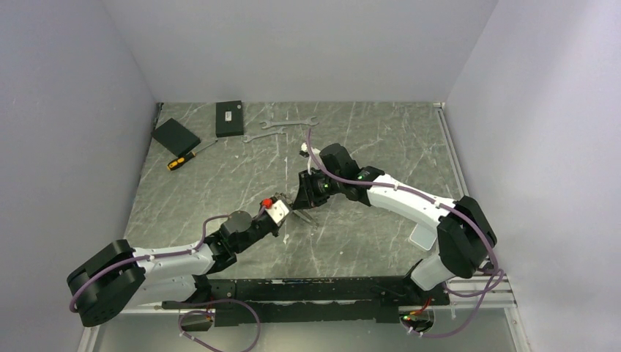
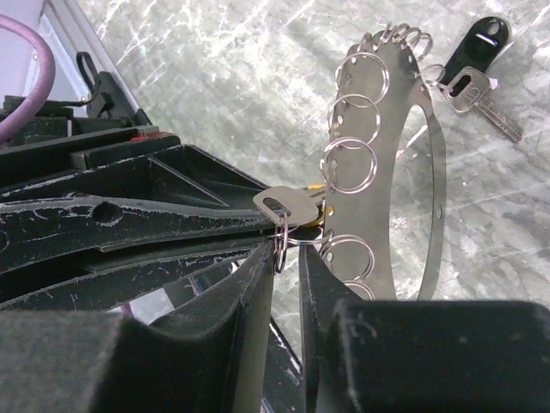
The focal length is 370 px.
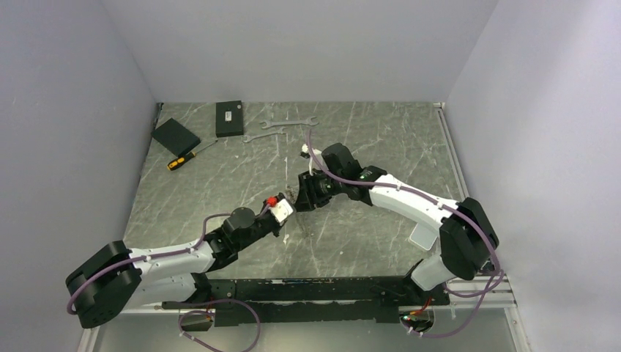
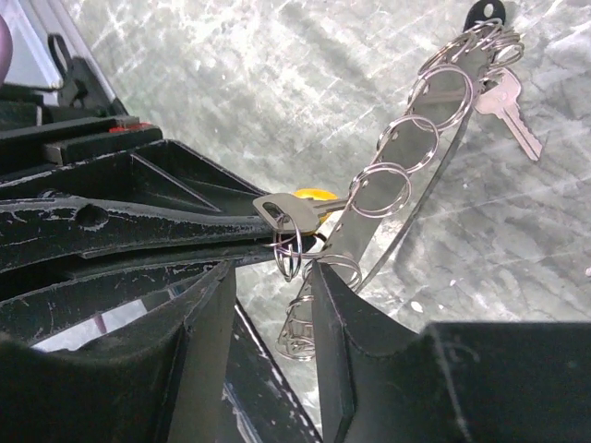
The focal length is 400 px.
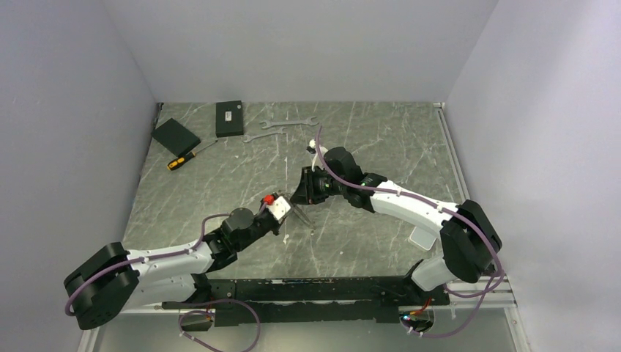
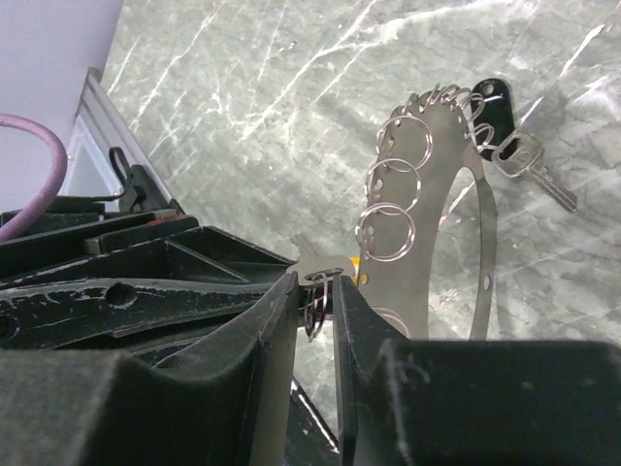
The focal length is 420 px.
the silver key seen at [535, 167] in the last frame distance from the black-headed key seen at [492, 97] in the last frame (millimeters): 45
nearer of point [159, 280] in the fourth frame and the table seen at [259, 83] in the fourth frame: point [159, 280] in the fourth frame
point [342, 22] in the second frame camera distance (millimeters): 264
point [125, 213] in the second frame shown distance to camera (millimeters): 138
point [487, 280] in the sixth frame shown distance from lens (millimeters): 245
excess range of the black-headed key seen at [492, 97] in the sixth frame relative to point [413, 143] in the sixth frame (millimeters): 55
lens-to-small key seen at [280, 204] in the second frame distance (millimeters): 158
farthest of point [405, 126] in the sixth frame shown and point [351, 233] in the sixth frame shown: point [351, 233] in the sixth frame shown
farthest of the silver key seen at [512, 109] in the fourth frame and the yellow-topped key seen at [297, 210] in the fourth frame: silver key
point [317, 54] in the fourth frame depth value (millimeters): 278
